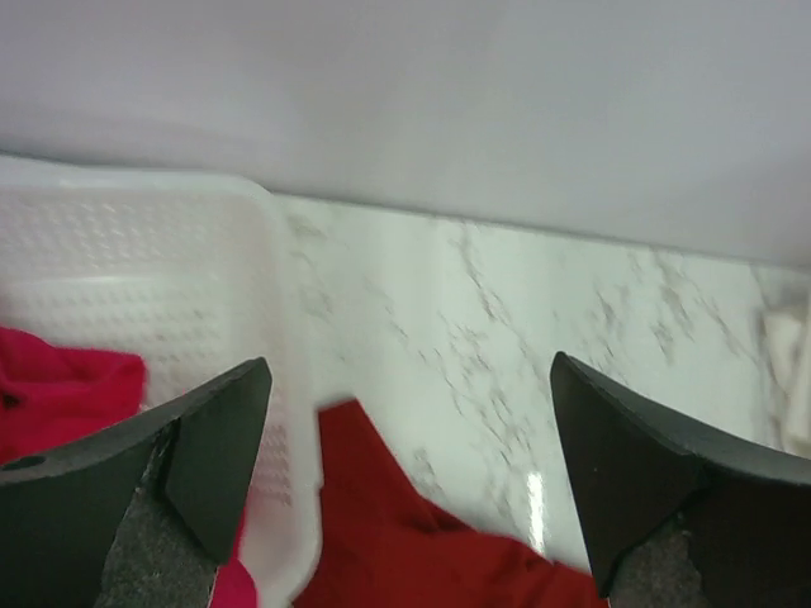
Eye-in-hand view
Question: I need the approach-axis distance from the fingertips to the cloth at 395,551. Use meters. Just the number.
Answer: 0.017

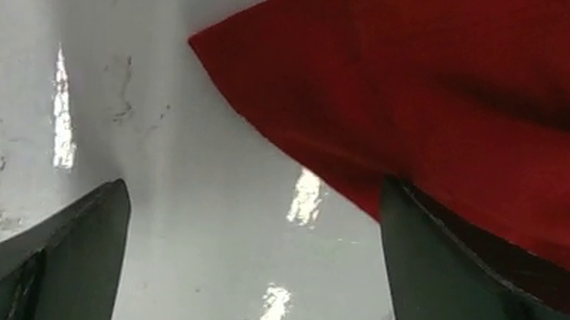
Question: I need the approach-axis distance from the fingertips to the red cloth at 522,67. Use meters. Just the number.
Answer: 0.015

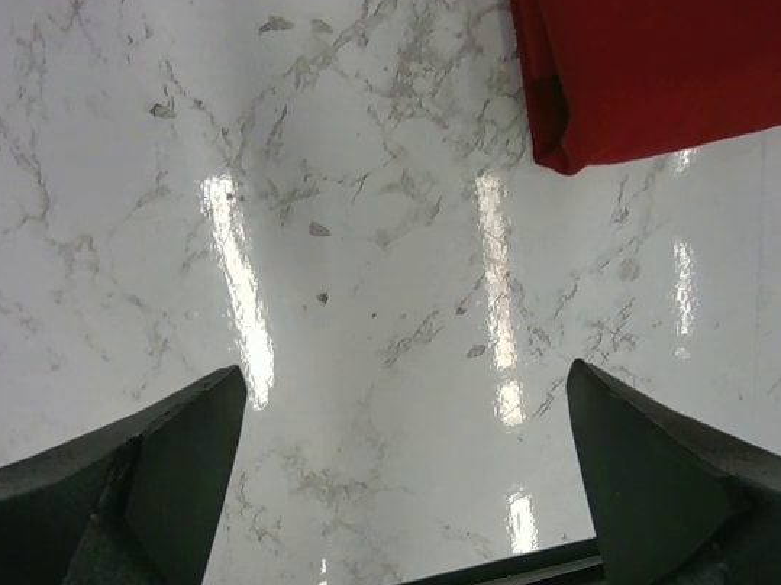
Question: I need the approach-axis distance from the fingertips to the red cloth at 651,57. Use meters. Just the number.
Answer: 0.156

